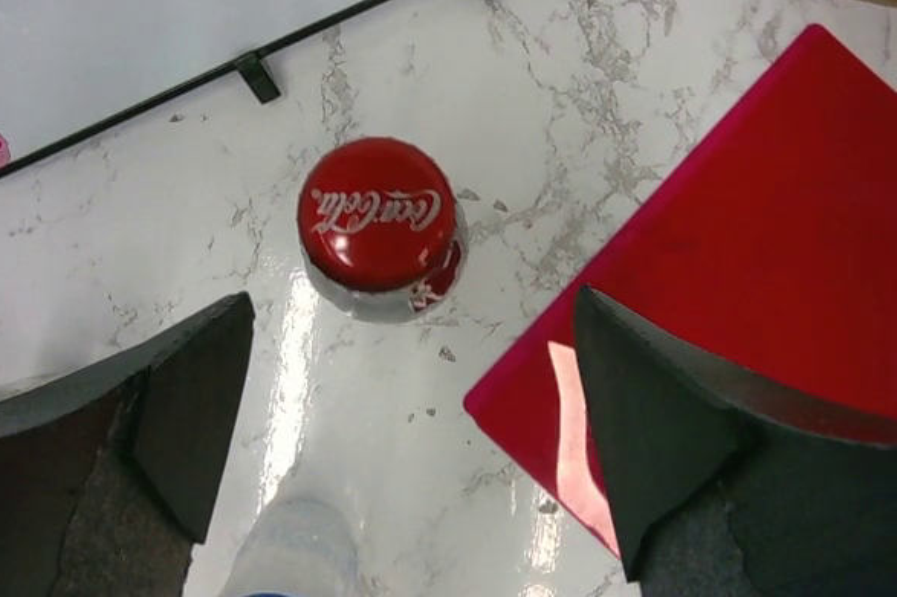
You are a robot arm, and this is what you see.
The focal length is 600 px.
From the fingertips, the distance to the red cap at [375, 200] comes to 57mm.
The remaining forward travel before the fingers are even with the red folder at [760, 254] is 131mm.
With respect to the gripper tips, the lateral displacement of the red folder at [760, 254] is 203mm to the right.
